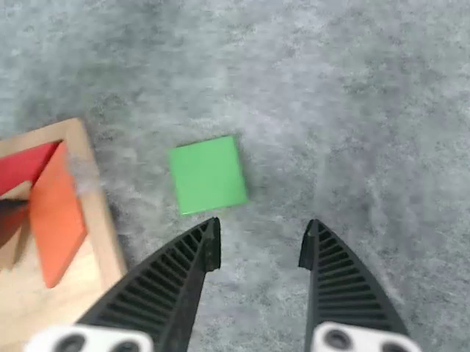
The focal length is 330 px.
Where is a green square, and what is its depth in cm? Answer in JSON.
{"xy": [208, 174], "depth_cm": 17.7}
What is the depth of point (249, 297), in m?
0.174
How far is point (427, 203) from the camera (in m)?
0.177
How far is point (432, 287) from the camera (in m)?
0.170
